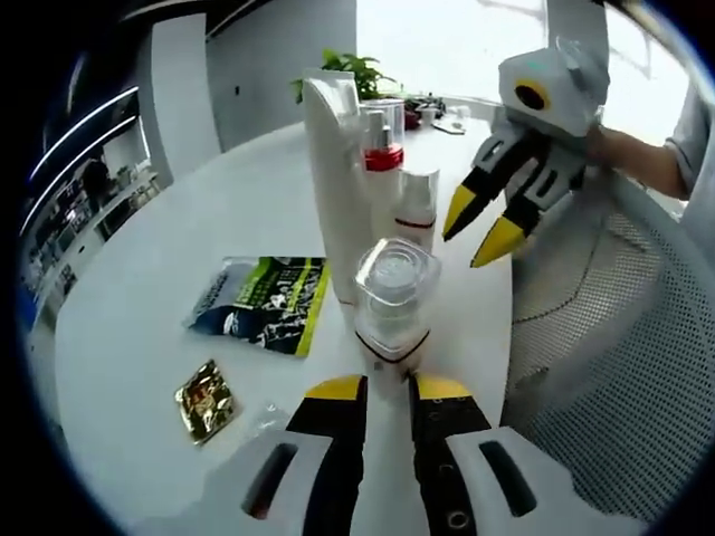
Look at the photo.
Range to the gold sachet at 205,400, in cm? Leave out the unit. 14.3
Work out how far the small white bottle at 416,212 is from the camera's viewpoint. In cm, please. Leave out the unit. 16.0
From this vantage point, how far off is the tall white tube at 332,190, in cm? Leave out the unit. 11.0
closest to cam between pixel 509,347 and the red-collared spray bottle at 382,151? red-collared spray bottle at 382,151
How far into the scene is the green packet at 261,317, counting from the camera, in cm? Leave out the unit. 20.5
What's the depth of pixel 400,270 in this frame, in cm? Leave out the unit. 7.7
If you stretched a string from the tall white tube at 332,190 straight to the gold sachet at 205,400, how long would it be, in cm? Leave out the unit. 20.4
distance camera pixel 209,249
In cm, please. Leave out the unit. 29.0
